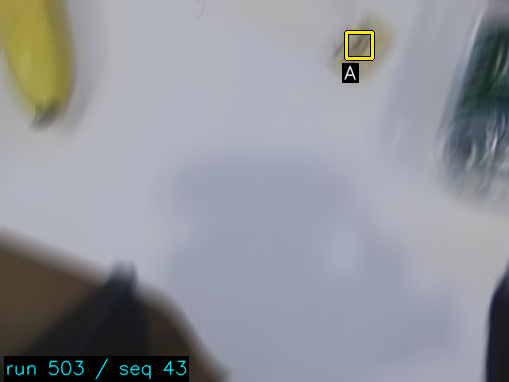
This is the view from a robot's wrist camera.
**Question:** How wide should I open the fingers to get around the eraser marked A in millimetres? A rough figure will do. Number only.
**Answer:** 35

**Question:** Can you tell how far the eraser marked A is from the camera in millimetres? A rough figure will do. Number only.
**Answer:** 418

